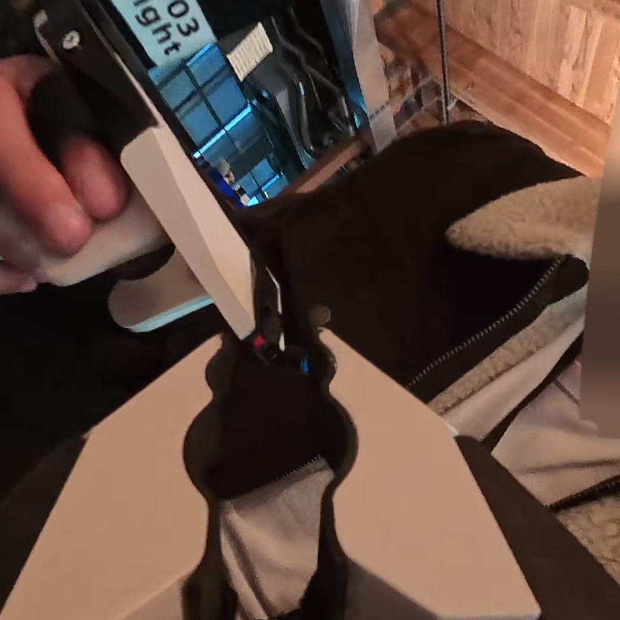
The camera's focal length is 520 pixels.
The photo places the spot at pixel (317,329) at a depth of 5.3 inches.
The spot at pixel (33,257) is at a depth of 7.3 inches.
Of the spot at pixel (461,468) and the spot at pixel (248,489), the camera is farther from the spot at pixel (248,489).
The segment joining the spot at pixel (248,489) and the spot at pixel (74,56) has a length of 9.1 inches.
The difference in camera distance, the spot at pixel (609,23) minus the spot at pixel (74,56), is 128.2 inches.
